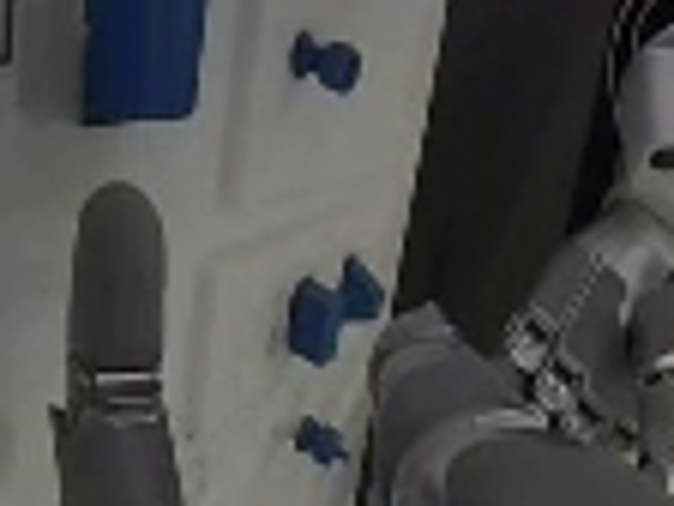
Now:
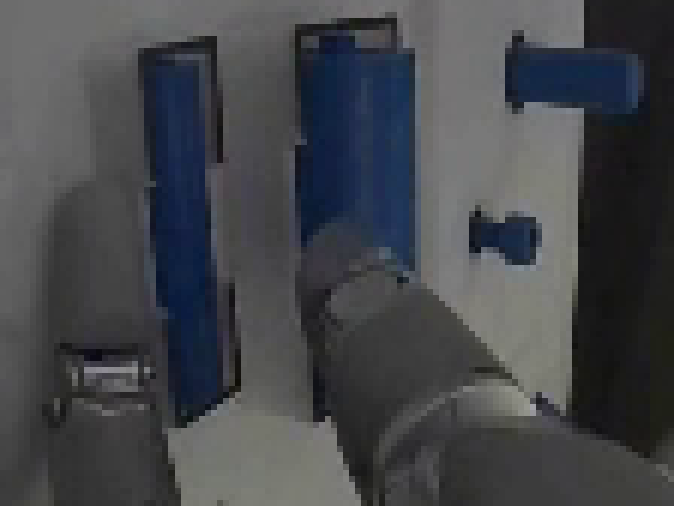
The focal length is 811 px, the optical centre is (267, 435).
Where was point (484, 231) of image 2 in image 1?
[307, 55]
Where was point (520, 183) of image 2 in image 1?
[352, 22]
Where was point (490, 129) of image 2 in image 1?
out of view
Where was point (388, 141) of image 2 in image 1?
out of view
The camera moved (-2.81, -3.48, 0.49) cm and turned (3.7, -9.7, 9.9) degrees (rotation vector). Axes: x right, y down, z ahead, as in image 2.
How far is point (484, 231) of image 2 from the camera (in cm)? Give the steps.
Same point in image 1: (307, 55)
Lens distortion: too large to triangulate
Depth ≈ 24.5 cm
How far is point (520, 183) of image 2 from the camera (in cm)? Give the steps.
Same point in image 1: (352, 22)
Lens distortion: too large to triangulate
Depth ≈ 27.6 cm
